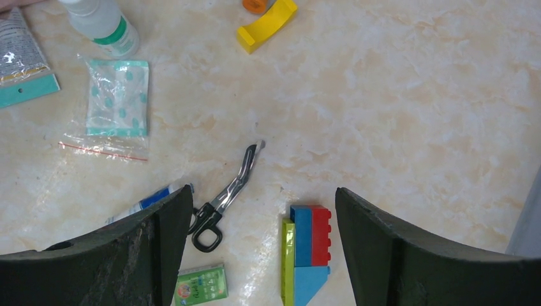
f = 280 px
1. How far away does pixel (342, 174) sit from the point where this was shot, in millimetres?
348
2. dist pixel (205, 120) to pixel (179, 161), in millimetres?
57
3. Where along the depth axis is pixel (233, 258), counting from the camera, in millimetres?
329
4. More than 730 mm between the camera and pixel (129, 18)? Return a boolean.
False
